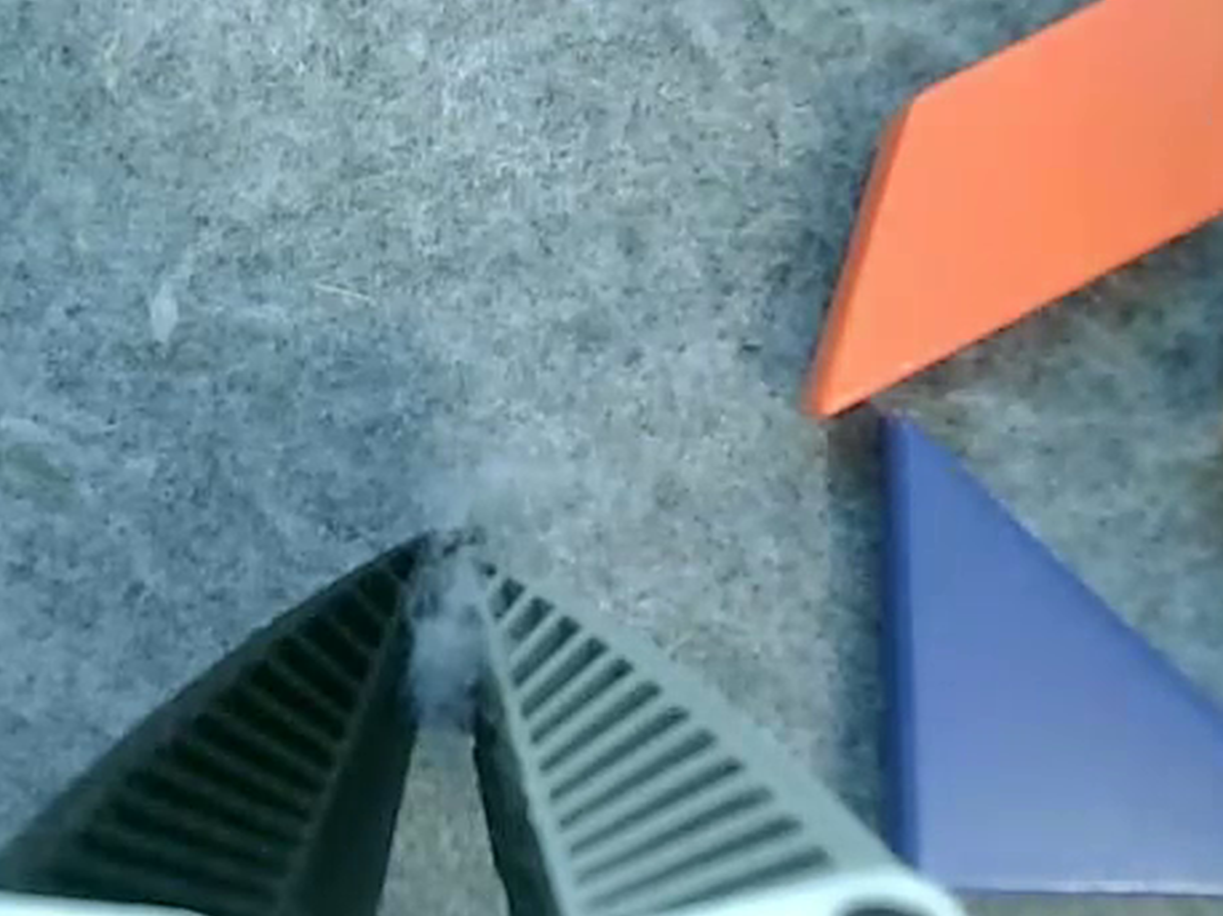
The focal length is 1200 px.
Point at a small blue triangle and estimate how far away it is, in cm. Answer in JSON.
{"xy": [1058, 762], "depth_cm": 11.7}
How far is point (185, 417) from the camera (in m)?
0.135
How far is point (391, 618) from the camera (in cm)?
11.6
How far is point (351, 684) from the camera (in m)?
0.106
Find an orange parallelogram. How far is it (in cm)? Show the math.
Pixel: (1106, 134)
Edges: (1010, 45), (1123, 264)
Size in the image = sqrt((1123 - 1010)**2 + (264 - 45)**2) = 246 px
Real size ~ 2.4 cm
Depth = focal length * real size / size in the image = 1200 * 2.4 / 246 = 11.7 cm
